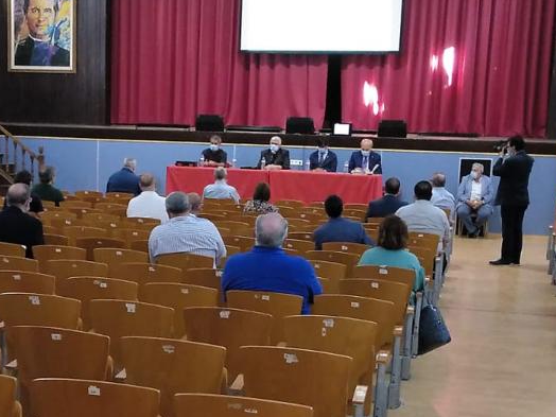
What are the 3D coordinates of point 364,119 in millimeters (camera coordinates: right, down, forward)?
(1744, -1837, 14982)

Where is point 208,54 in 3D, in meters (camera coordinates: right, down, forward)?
(-1.52, -3.31, 15.33)

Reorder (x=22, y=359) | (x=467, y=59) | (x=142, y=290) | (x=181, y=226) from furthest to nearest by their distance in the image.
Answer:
(x=467, y=59) → (x=181, y=226) → (x=142, y=290) → (x=22, y=359)

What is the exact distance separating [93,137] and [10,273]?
948cm

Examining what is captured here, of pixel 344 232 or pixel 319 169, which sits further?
pixel 319 169

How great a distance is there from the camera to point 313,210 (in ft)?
27.3

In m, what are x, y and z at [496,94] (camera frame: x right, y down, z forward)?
(4.27, -2.25, 14.65)

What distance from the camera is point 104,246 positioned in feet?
18.6

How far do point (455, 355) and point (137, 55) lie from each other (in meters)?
11.6

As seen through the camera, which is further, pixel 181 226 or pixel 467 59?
pixel 467 59

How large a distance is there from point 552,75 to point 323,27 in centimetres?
441

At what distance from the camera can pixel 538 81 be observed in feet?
47.3

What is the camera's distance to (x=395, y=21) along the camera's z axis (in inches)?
569

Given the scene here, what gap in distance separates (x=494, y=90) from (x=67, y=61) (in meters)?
8.76

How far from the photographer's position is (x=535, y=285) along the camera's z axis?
8.31 metres

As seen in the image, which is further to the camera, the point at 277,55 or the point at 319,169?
the point at 277,55

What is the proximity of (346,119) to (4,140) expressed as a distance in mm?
6866

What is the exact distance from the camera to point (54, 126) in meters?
13.4

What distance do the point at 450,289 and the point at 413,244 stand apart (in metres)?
2.27

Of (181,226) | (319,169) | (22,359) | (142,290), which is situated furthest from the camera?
(319,169)

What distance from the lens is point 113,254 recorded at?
16.9ft

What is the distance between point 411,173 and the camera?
12624 millimetres

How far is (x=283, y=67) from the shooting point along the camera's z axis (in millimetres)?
15085
